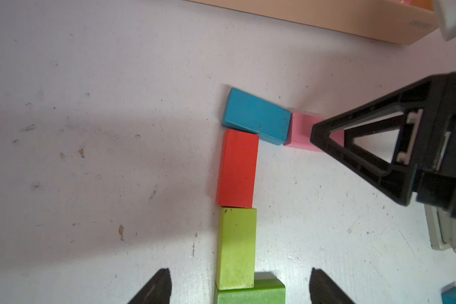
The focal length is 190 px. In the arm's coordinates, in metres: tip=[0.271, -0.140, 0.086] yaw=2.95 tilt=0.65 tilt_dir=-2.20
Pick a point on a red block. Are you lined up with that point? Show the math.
Red block: pixel (236, 167)
Going straight down, the gripper lands at: (212, 244)
Gap right in the picture ≈ 0.016 m
Gap up in the picture ≈ 0.059 m
Picture right, in the arm's axes = (cos(yaw), sin(yaw)) = (cos(2.95), sin(2.95)) = (-0.982, 0.190)
Picture up, in the arm's axes = (-sin(yaw), cos(yaw)) = (-0.190, -0.982)
Move = gap right * picture right + gap up * picture up = 0.016 * (-0.982, 0.190) + 0.059 * (-0.190, -0.982) = (-0.027, -0.055) m
Target = tip + move = (0.271, -0.140) + (-0.027, -0.055) = (0.244, -0.195) m
Distance to move = sqrt((-0.027)^2 + (-0.055)^2) = 0.061 m
Lined up (within 0.02 m)? 0.061 >= 0.02, so no
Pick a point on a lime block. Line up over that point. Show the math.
Lime block: pixel (236, 248)
Going straight down, the gripper lands at: (212, 244)
Gap right in the picture ≈ 0.016 m
Gap up in the picture ≈ -0.001 m
Picture right, in the arm's axes = (cos(yaw), sin(yaw)) = (cos(2.95), sin(2.95)) = (-0.982, 0.190)
Picture up, in the arm's axes = (-sin(yaw), cos(yaw)) = (-0.190, -0.982)
Move = gap right * picture right + gap up * picture up = 0.016 * (-0.982, 0.190) + (-0.001) * (-0.190, -0.982) = (-0.016, 0.004) m
Target = tip + move = (0.271, -0.140) + (-0.016, 0.004) = (0.255, -0.136) m
Distance to move = sqrt((-0.016)^2 + 0.004^2) = 0.016 m
Lined up to begin with (within 0.02 m)? 0.016 < 0.02, so yes
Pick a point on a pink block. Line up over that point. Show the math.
Pink block: pixel (301, 132)
Going straight down, the gripper lands at: (212, 244)
Gap right in the picture ≈ 0.079 m
Gap up in the picture ≈ 0.092 m
Picture right, in the arm's axes = (cos(yaw), sin(yaw)) = (cos(2.95), sin(2.95)) = (-0.982, 0.190)
Picture up, in the arm's axes = (-sin(yaw), cos(yaw)) = (-0.190, -0.982)
Move = gap right * picture right + gap up * picture up = 0.079 * (-0.982, 0.190) + 0.092 * (-0.190, -0.982) = (-0.095, -0.075) m
Target = tip + move = (0.271, -0.140) + (-0.095, -0.075) = (0.176, -0.215) m
Distance to move = sqrt((-0.095)^2 + (-0.075)^2) = 0.121 m
Lined up to begin with (within 0.02 m)? 0.121 >= 0.02, so no
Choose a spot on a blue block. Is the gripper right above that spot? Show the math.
Blue block: pixel (255, 116)
Going straight down, the gripper lands at: (212, 244)
Gap right in the picture ≈ 0.034 m
Gap up in the picture ≈ 0.102 m
Picture right, in the arm's axes = (cos(yaw), sin(yaw)) = (cos(2.95), sin(2.95)) = (-0.982, 0.190)
Picture up, in the arm's axes = (-sin(yaw), cos(yaw)) = (-0.190, -0.982)
Move = gap right * picture right + gap up * picture up = 0.034 * (-0.982, 0.190) + 0.102 * (-0.190, -0.982) = (-0.053, -0.094) m
Target = tip + move = (0.271, -0.140) + (-0.053, -0.094) = (0.218, -0.234) m
Distance to move = sqrt((-0.053)^2 + (-0.094)^2) = 0.108 m
Lined up (within 0.02 m)? 0.108 >= 0.02, so no
